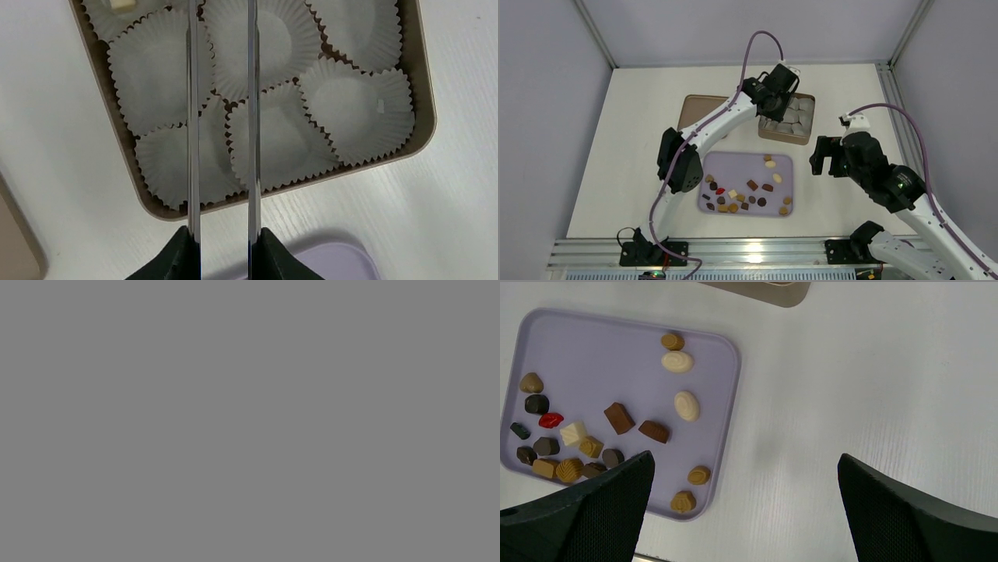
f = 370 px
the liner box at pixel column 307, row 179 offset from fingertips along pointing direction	7.9 cm.
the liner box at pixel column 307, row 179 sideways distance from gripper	Right by 5.3 cm.
